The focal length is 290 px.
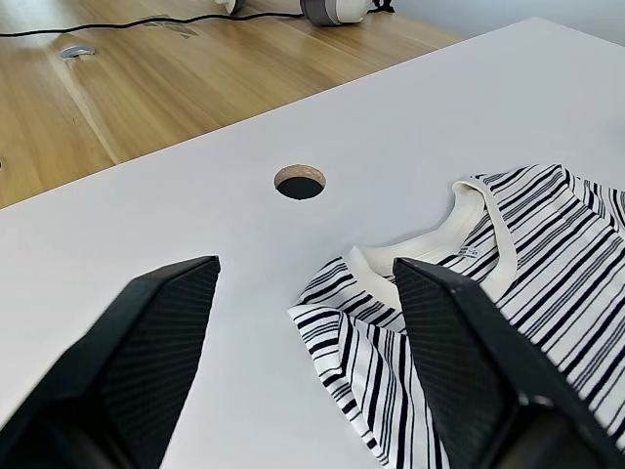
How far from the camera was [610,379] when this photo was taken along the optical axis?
0.581 ft

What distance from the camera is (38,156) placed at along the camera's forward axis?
29.0cm

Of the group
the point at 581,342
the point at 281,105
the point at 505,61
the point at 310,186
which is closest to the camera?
the point at 581,342

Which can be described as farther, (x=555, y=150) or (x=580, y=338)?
(x=555, y=150)

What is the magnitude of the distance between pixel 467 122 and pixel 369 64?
7.20 inches

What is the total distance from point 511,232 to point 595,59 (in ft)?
1.681

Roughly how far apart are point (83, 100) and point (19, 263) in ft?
0.795

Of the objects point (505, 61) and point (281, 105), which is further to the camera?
point (505, 61)

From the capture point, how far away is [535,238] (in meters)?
0.247

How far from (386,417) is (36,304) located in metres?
0.236

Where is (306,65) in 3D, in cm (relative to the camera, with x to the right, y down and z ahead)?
(-1.4, -27.1, 43.2)

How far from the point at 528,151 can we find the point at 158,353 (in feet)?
1.287

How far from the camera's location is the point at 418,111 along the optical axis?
1.186 ft

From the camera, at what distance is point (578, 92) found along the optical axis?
41.6 cm

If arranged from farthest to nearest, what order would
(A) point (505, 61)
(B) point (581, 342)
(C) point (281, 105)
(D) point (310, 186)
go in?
(A) point (505, 61) > (C) point (281, 105) > (D) point (310, 186) > (B) point (581, 342)

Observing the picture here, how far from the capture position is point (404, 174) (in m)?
0.291

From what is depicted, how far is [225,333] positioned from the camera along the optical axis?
7.52 inches

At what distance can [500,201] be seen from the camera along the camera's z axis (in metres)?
0.271

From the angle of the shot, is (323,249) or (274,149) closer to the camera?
(323,249)

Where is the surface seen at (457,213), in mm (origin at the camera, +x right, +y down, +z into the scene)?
(125, -34, 261)

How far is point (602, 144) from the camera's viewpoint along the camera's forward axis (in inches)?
13.44

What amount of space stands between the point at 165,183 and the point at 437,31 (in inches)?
21.99

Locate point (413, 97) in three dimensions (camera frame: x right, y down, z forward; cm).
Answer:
(12.7, -20.0, 38.3)
